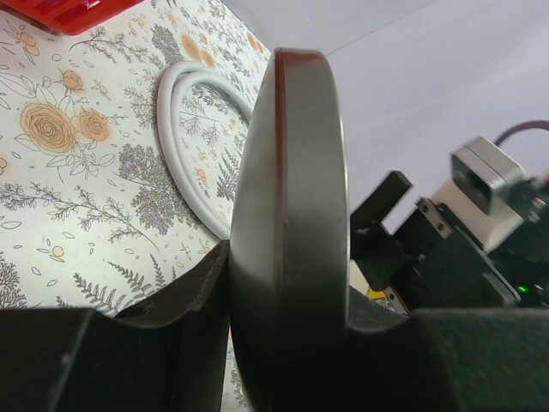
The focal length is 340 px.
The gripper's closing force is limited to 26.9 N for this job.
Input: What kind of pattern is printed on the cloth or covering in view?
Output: Flowers and leafy sprigs
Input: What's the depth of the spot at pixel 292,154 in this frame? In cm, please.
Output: 6.8 cm
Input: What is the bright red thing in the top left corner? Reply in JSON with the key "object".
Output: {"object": "part of a red plastic container"}
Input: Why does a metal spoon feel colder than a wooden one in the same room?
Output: Metal conducts heat away from your hand faster than wood does.
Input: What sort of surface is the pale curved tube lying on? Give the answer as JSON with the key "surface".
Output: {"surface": "a white surface with a printed design"}
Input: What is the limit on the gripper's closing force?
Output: 26.9 N
